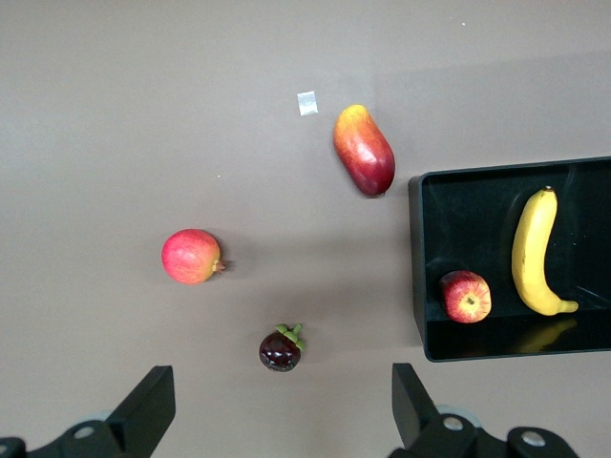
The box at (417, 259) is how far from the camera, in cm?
about 48cm
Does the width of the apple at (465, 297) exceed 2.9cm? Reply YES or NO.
YES
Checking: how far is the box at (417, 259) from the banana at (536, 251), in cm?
about 17cm
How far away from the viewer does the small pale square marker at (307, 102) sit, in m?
about 0.51m
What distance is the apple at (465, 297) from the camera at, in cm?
about 49cm
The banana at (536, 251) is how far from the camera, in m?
about 0.50m
